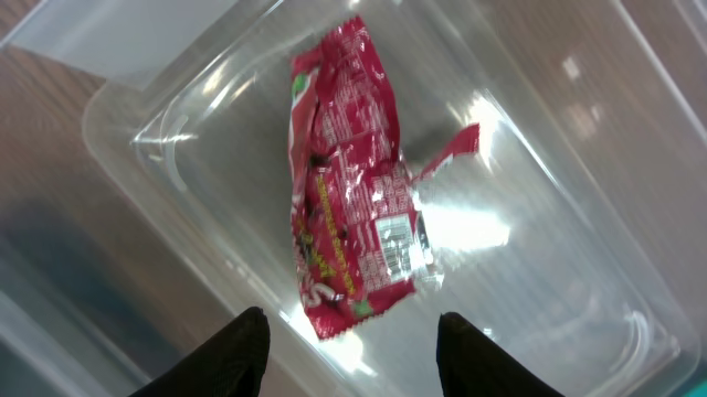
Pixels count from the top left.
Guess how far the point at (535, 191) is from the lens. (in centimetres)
19.7 cm
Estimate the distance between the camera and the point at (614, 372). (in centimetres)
21.4 cm
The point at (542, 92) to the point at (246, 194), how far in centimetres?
16.7 cm
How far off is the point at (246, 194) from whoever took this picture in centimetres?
19.1 cm
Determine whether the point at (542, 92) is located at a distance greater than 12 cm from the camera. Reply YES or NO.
YES
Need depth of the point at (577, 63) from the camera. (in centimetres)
18.9 cm
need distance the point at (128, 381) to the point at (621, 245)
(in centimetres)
29.4 cm
